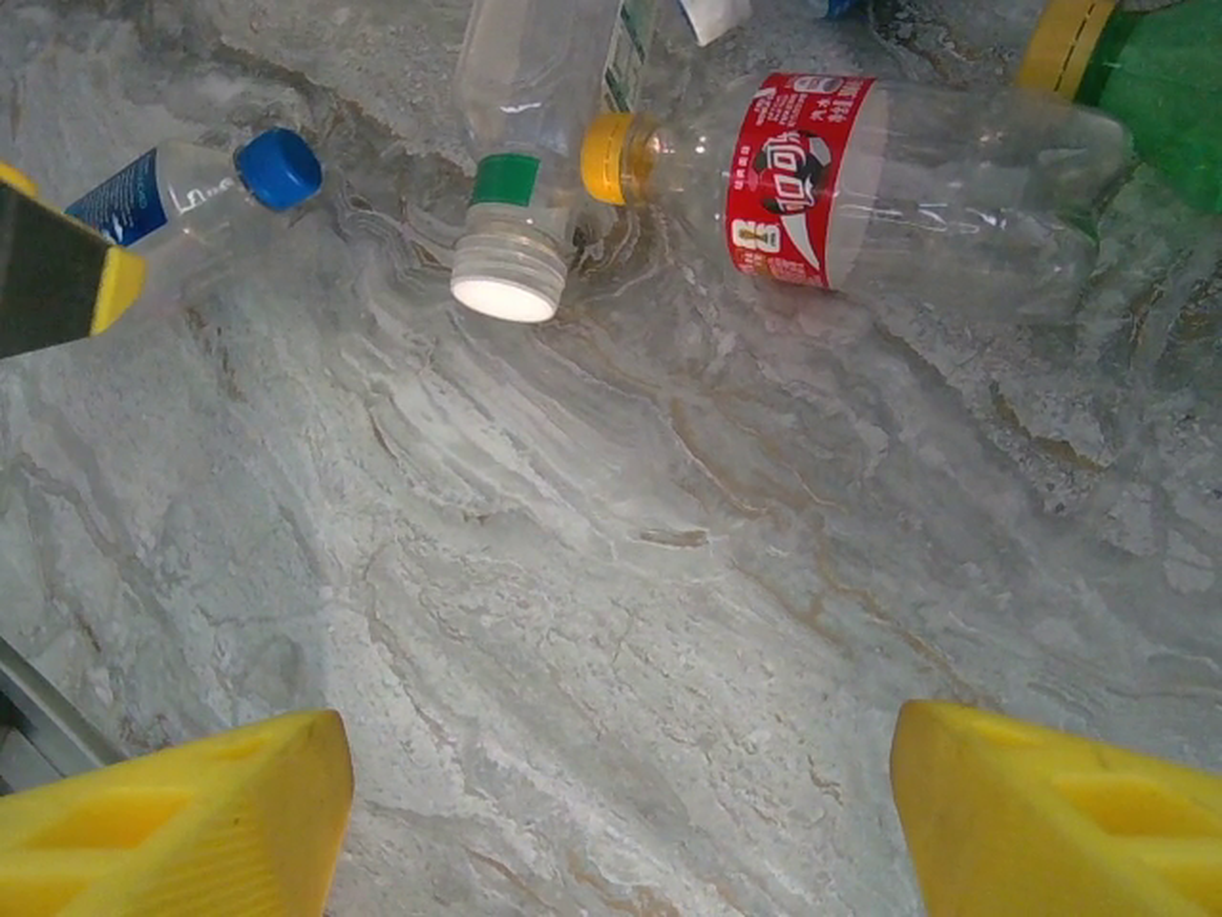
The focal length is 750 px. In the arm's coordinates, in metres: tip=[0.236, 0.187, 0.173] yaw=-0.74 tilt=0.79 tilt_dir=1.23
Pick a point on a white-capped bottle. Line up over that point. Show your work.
White-capped bottle: at (526, 153)
Going straight down, the gripper lands at: (802, 693)
Gap right in the image: about -0.071 m
Gap up in the image: about 0.182 m
Image right, in the arm's axes = (cos(yaw), sin(yaw)) = (cos(-0.74), sin(-0.74)) = (0.738, -0.674)
Image up, in the arm's axes = (-sin(yaw), cos(yaw)) = (0.674, 0.738)
Move = gap right * image right + gap up * image up = -0.071 * (0.738, -0.674) + 0.182 * (0.674, 0.738) = (0.070, 0.182) m
New position = tip + move = (0.236, 0.187) + (0.070, 0.182) = (0.306, 0.369) m
Length of the move = sqrt(0.070^2 + 0.182^2) = 0.195 m
Lined up already (within 0.02 m)? 0.195 >= 0.02, so no
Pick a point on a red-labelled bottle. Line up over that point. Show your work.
Red-labelled bottle: at (841, 163)
Going straight down, the gripper lands at: (802, 693)
Gap right in the image: about 0.032 m
Gap up in the image: about 0.140 m
Image right, in the arm's axes = (cos(yaw), sin(yaw)) = (cos(-0.74), sin(-0.74)) = (0.738, -0.674)
Image up, in the arm's axes = (-sin(yaw), cos(yaw)) = (0.674, 0.738)
Move = gap right * image right + gap up * image up = 0.032 * (0.738, -0.674) + 0.140 * (0.674, 0.738) = (0.118, 0.082) m
New position = tip + move = (0.236, 0.187) + (0.118, 0.082) = (0.354, 0.269) m
Length of the move = sqrt(0.118^2 + 0.082^2) = 0.144 m
Lined up already (within 0.02 m)? 0.144 >= 0.02, so no
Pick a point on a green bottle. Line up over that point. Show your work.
Green bottle: at (1165, 77)
Going straight down, the gripper lands at: (802, 693)
Gap right in the image: about 0.113 m
Gap up in the image: about 0.153 m
Image right, in the arm's axes = (cos(yaw), sin(yaw)) = (cos(-0.74), sin(-0.74)) = (0.738, -0.674)
Image up, in the arm's axes = (-sin(yaw), cos(yaw)) = (0.674, 0.738)
Move = gap right * image right + gap up * image up = 0.113 * (0.738, -0.674) + 0.153 * (0.674, 0.738) = (0.187, 0.037) m
New position = tip + move = (0.236, 0.187) + (0.187, 0.037) = (0.423, 0.224) m
Length of the move = sqrt(0.187^2 + 0.037^2) = 0.191 m
Lined up already (within 0.02 m)? 0.191 >= 0.02, so no
